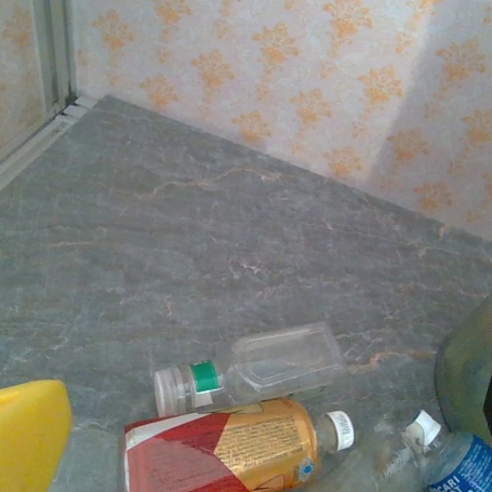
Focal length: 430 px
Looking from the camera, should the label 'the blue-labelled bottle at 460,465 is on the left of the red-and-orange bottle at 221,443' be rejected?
yes
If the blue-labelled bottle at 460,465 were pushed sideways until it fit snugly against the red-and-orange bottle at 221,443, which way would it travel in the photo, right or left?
left
